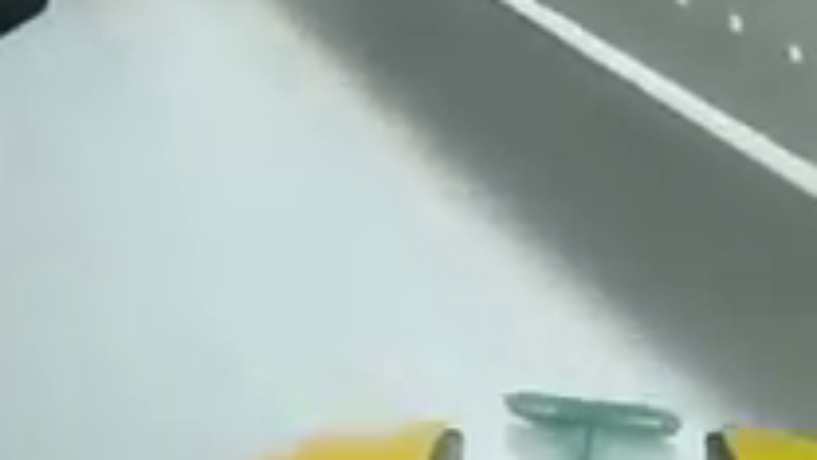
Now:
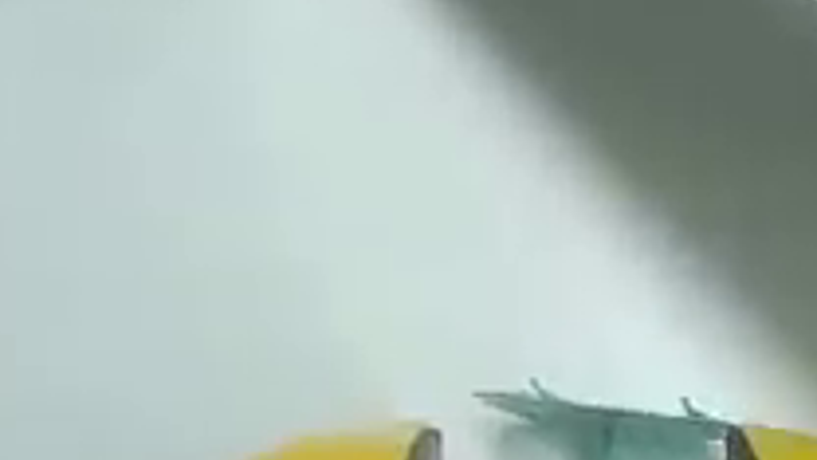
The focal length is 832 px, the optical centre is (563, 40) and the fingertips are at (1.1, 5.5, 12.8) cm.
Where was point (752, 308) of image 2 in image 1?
[720, 384]
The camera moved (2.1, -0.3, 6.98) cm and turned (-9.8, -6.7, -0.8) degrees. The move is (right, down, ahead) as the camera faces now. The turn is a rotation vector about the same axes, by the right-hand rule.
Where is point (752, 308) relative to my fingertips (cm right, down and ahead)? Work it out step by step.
In image 1: (720, 384)
Lens distortion: too large to triangulate
Depth: about 15.2 cm
Right of the camera: about 3.6 cm
Down from the camera: about 5.2 cm
From the fingertips = (right, down, depth) - fingertips = (3.6, 5.2, 15.2) - (1.1, 5.5, 12.8) = (2.5, -0.3, 2.4) cm
Between the fingers? no
